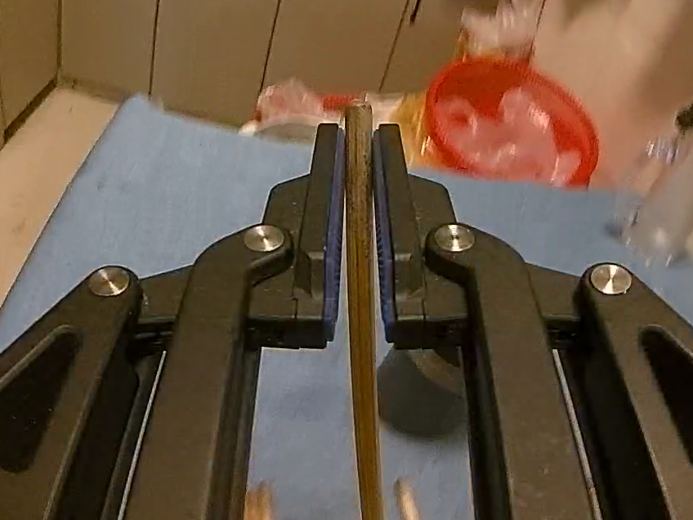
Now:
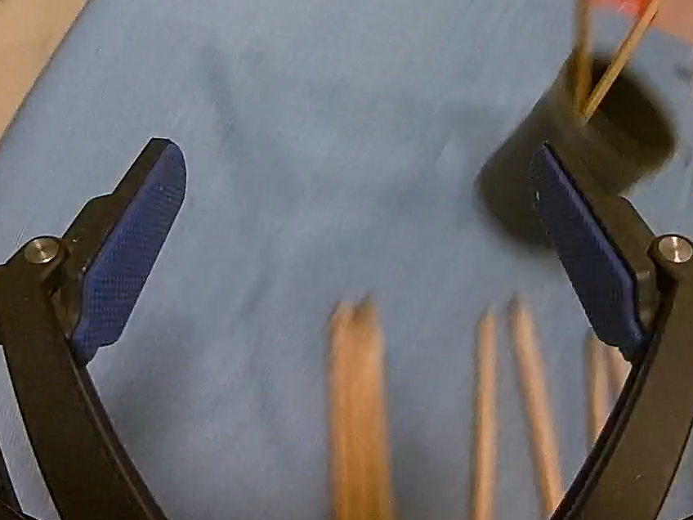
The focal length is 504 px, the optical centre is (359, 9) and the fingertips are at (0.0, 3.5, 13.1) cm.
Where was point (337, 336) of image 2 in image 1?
[245, 510]
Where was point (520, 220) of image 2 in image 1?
[400, 420]
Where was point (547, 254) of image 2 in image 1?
[431, 443]
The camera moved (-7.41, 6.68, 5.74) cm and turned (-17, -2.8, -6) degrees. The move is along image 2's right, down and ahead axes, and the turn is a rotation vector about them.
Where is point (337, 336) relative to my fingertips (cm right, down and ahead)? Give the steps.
Same point in image 1: (245, 510)
Lens distortion: too large to triangulate
Estimated depth ≈ 19.2 cm
Right of the camera ≈ -1.0 cm
Down from the camera ≈ 14.7 cm
From the fingertips = (right, down, depth) - fingertips = (-1.0, 14.7, 19.2) - (0.0, 3.5, 13.1) = (-1.0, 11.2, 6.1) cm
Is that point where the fingertips would close? no
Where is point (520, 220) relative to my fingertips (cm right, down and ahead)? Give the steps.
Same point in image 1: (400, 420)
Lens distortion: too large to triangulate
Estimated depth ≈ 25.7 cm
Right of the camera ≈ 9.1 cm
Down from the camera ≈ 12.0 cm
From the fingertips = (right, down, depth) - fingertips = (9.1, 12.0, 25.7) - (0.0, 3.5, 13.1) = (9.1, 8.5, 12.6) cm
Is that point where the fingertips would close? no
